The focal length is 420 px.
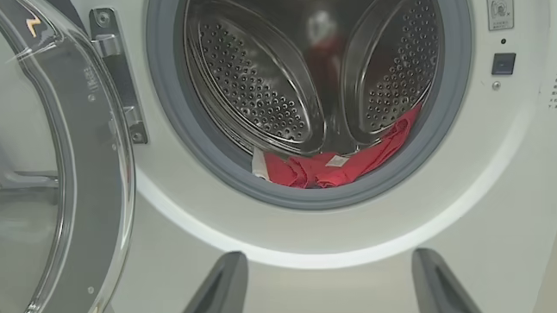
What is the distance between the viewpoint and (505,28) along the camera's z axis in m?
0.401

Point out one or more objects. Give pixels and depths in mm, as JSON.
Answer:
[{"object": "washing machine", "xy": [520, 172], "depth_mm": 431}]

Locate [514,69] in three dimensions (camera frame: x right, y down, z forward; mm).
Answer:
(235, -87, 412)

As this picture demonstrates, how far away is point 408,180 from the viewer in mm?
470

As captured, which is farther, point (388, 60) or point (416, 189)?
point (388, 60)

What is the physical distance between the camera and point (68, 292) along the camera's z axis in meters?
0.317

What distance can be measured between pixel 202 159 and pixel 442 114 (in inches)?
10.52

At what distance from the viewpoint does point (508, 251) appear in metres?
0.470

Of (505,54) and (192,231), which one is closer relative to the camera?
(505,54)

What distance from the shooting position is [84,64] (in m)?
0.311

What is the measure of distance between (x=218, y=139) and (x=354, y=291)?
25.2cm

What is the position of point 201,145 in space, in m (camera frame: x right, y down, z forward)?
(-0.085, -0.010, 0.488)

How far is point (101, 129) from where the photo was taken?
0.334 metres

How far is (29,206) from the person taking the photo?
1.078 feet

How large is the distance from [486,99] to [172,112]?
1.081 ft

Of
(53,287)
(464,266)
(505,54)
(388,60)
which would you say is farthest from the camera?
(388,60)

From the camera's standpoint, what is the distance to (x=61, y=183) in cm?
35.1

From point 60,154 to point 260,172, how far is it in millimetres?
220
